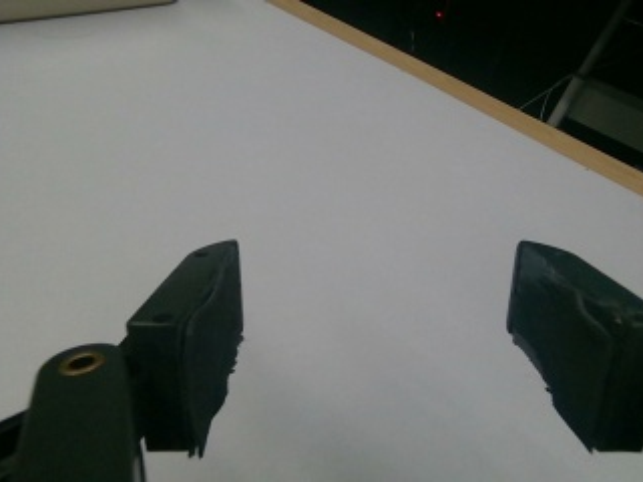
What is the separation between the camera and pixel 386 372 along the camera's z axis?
192 millimetres

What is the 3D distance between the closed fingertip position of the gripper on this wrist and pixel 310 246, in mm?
130

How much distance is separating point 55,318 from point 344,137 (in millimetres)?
221

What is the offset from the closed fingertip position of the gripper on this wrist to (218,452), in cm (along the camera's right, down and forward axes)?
(-5.0, 7.0, 4.6)

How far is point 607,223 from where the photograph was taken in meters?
0.307

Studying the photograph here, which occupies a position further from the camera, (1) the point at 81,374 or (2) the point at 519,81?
(2) the point at 519,81

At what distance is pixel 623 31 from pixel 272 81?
4.763 ft

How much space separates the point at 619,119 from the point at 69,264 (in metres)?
1.724

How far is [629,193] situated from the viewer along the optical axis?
1.125ft

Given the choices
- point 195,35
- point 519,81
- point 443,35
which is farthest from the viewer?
point 443,35

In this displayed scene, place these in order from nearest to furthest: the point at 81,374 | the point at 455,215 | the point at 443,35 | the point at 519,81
the point at 81,374
the point at 455,215
the point at 519,81
the point at 443,35

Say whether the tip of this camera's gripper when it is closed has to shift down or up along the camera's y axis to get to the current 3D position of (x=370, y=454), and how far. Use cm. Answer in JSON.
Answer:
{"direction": "down", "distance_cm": 7.5}

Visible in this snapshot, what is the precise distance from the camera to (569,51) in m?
1.425

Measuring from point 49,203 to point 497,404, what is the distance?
0.788ft

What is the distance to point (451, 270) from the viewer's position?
245 mm

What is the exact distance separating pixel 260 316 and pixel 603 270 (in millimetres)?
216

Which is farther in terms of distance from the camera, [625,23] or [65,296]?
[625,23]

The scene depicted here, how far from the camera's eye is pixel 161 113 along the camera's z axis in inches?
12.13

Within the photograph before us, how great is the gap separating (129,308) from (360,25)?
1605 millimetres

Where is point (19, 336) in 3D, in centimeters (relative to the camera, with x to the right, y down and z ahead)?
(-12.0, 3.8, 17.7)

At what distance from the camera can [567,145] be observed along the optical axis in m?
0.429

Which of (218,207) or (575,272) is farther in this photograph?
(218,207)

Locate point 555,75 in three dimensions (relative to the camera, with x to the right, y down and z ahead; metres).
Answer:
(0.823, -0.583, 1.493)

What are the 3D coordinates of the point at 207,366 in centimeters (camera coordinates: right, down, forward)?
(-2.0, 2.2, 7.7)

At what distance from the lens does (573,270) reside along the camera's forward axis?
0.082 metres

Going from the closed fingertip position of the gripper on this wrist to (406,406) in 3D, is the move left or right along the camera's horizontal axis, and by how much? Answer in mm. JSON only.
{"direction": "right", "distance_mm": 23}

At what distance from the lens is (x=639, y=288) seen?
260 millimetres
